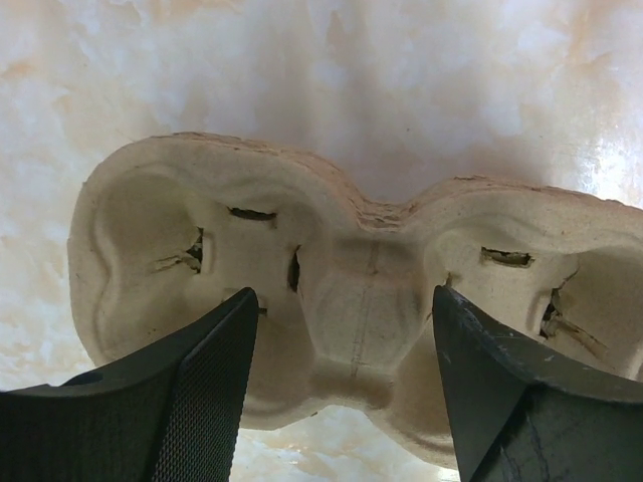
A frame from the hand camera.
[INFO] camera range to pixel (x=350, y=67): 20 cm.
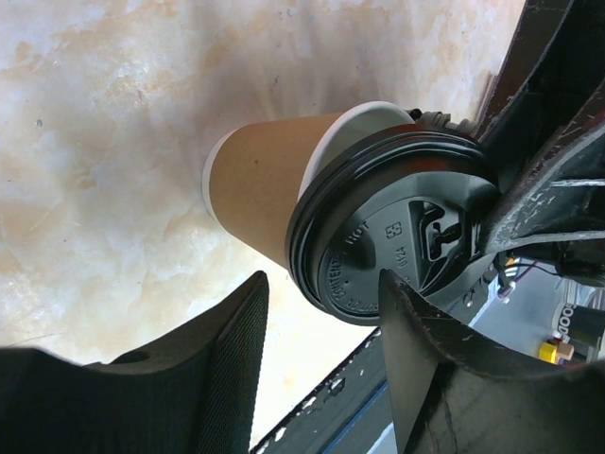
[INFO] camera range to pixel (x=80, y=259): 19 cm.
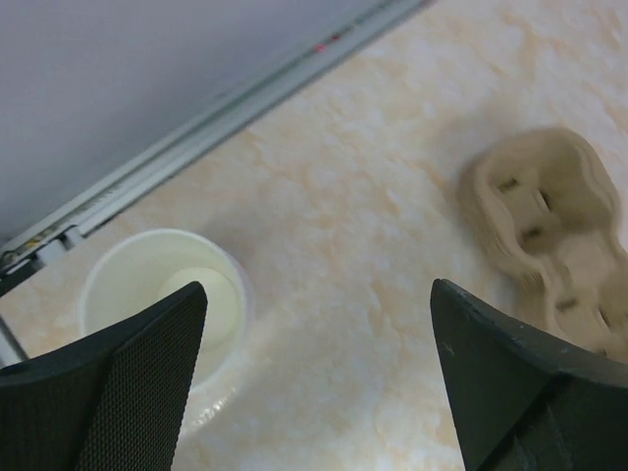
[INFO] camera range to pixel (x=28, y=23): 24 cm.
